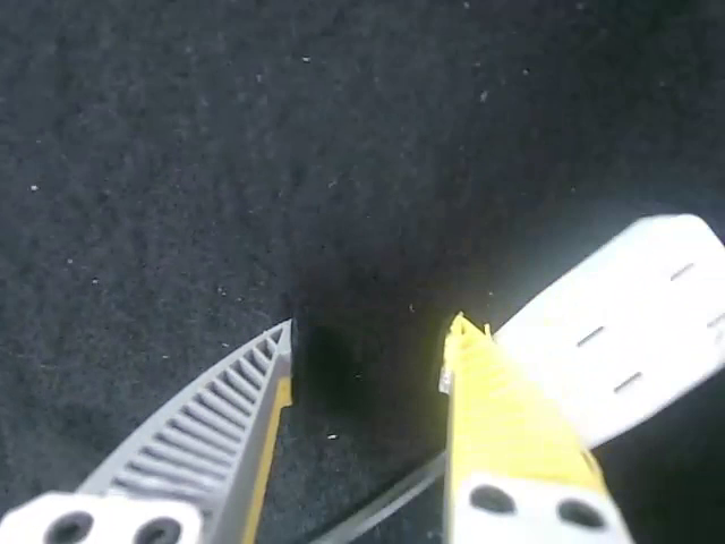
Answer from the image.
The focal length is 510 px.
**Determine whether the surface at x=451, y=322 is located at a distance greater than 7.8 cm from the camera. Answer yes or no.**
yes

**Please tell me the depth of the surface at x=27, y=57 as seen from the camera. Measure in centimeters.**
Roughly 13.2 cm from the viewpoint.

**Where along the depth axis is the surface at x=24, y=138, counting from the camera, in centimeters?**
13.2 cm.

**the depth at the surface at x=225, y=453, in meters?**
Its depth is about 0.086 m.

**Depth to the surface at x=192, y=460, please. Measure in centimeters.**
Close to 8.4 cm.

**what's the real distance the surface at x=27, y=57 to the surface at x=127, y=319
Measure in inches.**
About 2.8 in, straight-line.

